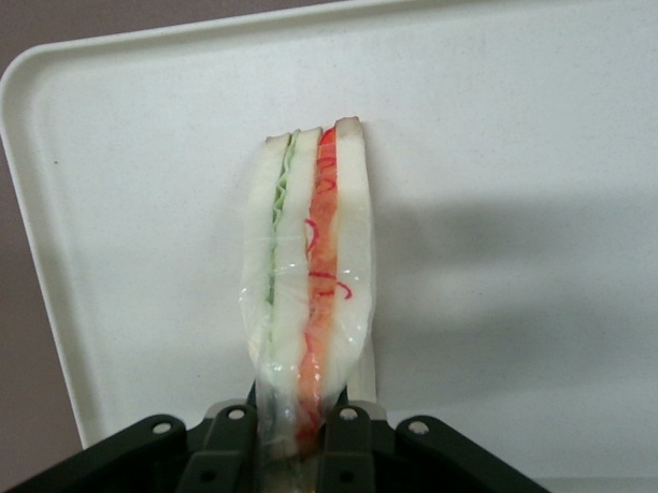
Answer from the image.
Input: the spot at (185, 328) further from lens than the tray seen at (506, 178)
Write 1 for yes and 0 for no.
Output: 1
Input: Depth of the wrapped sandwich seen at (306, 274) from the viewer (mm)? No need to be exact. Leave out the unit.
Output: 143
Input: farther from camera: the spot at (440, 309) or the spot at (280, 280)?
Output: spot at (440, 309)
Input: How much distance separates the camera from the spot at (571, 336) (mm)? No need to be exact. Leave out the unit.
Output: 207
Input: Tell me the distance from the viewpoint to the spot at (445, 116). In mm, please. No need to be exact. Leave out the unit.
Output: 192
Input: What's the depth to the spot at (525, 169) (mm)? No need to be exact. Leave out the unit.
Output: 193
